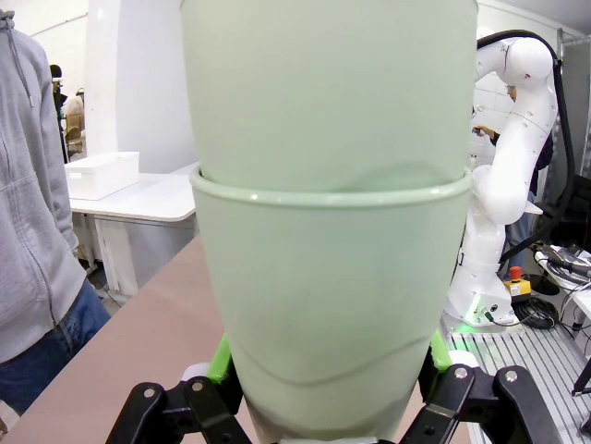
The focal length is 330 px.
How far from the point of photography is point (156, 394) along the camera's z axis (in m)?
0.087

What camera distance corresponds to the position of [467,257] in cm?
78.1

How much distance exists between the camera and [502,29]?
9.590 ft

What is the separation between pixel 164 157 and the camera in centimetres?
242.1

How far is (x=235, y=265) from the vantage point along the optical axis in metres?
0.075

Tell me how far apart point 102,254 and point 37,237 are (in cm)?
174.8

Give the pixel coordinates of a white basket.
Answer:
(102, 175)

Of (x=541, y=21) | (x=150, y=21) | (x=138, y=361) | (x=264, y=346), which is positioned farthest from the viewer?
(x=541, y=21)

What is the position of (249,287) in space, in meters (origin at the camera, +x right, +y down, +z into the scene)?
(-0.011, 0.014, 0.076)

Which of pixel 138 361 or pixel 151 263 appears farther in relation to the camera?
pixel 151 263

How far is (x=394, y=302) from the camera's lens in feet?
0.240

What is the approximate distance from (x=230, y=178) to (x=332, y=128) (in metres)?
0.024

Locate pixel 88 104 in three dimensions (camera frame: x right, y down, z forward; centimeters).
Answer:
(-133.4, -78.6, 175.9)

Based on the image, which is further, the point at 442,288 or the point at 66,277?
the point at 66,277

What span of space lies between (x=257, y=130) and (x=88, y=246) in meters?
2.835

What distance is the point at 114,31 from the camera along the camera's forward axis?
5.177 ft

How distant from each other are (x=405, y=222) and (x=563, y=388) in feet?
2.738

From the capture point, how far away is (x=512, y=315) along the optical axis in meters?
0.779
